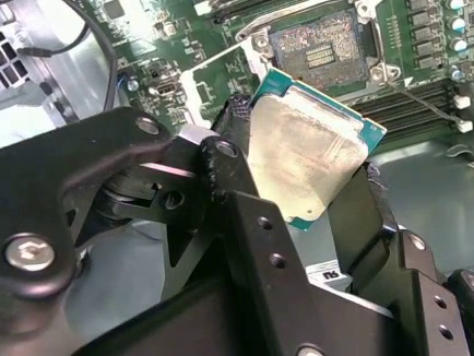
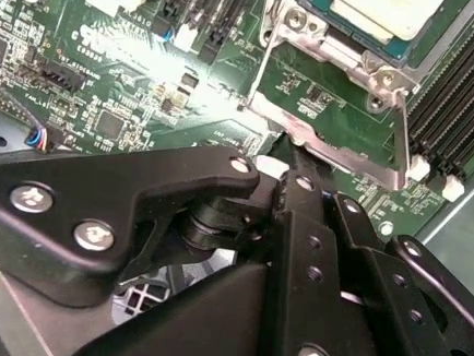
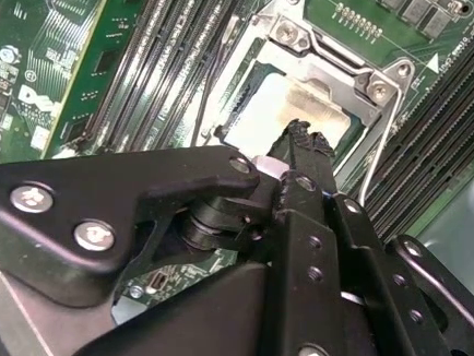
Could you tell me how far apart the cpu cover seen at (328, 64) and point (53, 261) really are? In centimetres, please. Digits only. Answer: 14.3
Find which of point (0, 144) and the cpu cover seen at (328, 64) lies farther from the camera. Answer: point (0, 144)
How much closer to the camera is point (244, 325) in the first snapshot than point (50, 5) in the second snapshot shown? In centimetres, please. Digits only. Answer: 11.6
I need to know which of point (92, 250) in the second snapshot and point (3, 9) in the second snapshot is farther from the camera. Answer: point (3, 9) in the second snapshot
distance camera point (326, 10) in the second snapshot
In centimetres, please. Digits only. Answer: 16.9
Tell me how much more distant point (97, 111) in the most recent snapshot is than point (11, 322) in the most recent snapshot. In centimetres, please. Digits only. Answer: 12.9
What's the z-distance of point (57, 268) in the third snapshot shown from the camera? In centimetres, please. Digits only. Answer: 6.5
